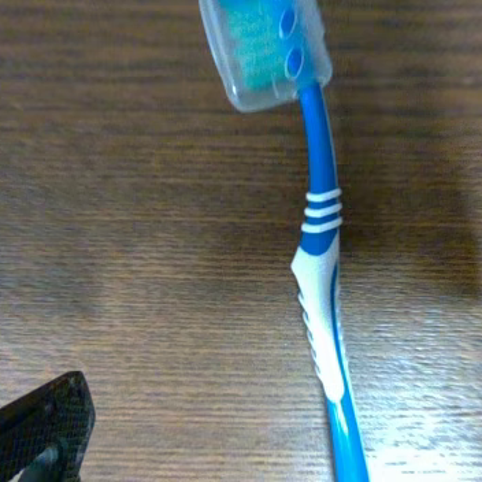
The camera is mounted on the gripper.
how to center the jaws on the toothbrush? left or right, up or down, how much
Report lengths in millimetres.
Adjust 9mm to the left and 72mm up.
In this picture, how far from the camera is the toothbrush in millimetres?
Depth: 93mm.
